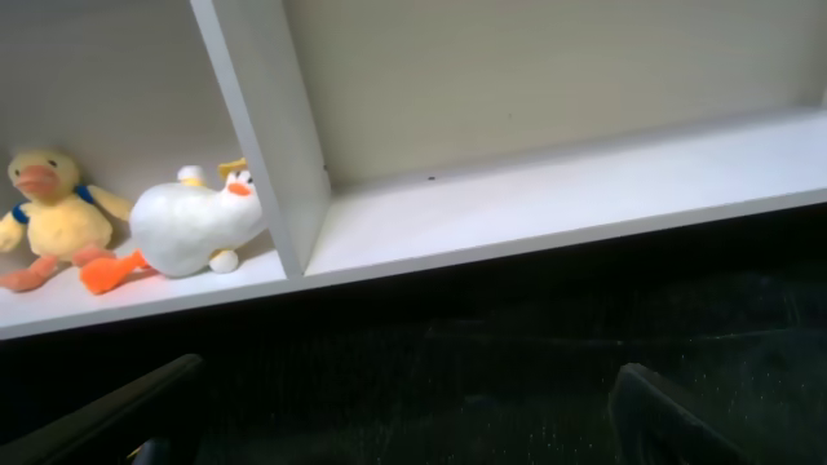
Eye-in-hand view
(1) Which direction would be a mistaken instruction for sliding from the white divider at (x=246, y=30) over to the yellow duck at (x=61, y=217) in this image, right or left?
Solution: Right
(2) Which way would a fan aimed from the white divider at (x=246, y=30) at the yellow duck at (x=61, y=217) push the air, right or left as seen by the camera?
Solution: Left
